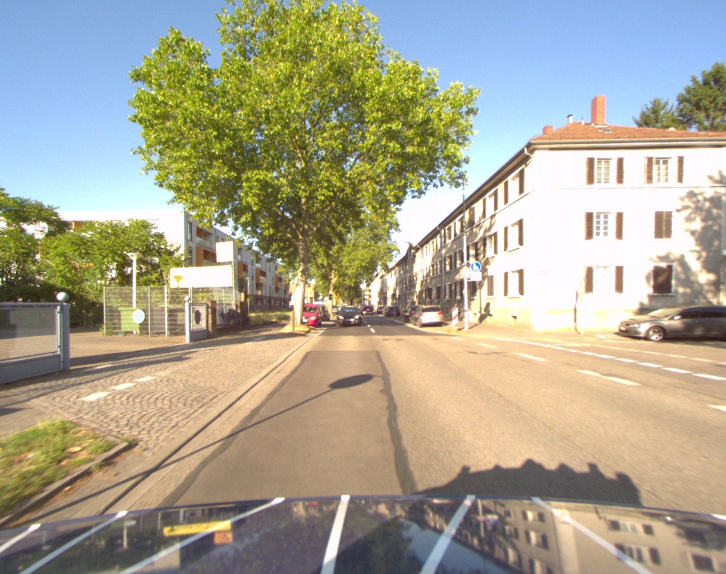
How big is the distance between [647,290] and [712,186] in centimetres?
616

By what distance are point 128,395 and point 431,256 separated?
4239 centimetres

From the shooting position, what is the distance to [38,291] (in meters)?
22.8

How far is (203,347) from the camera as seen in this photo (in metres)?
12.8

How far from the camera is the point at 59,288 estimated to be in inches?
845

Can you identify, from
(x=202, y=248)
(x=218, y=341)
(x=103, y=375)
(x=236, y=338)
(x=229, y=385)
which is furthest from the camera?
(x=202, y=248)

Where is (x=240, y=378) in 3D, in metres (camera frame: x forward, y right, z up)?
(7.98, -2.73, -2.05)

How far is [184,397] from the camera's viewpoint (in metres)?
6.24

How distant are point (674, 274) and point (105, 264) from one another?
3069cm

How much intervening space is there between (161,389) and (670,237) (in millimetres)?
24314

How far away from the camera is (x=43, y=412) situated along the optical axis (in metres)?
5.21

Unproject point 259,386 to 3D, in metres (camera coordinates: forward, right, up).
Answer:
(7.43, -2.15, -2.05)

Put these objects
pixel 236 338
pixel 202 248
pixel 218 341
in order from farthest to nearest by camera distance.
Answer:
pixel 202 248 > pixel 236 338 > pixel 218 341

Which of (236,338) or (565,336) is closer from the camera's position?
(236,338)

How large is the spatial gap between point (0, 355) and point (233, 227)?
12.7 metres

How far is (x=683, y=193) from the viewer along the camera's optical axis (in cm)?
2037

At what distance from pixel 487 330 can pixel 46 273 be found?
28624mm

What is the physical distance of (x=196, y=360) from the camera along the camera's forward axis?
403 inches

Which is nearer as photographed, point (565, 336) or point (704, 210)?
point (565, 336)

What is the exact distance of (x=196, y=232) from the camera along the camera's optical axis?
1842 inches

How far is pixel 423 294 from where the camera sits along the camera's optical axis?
52135 mm

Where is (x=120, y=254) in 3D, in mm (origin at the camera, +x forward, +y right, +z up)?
(20456, -13746, 1770)

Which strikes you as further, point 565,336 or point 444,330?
point 444,330
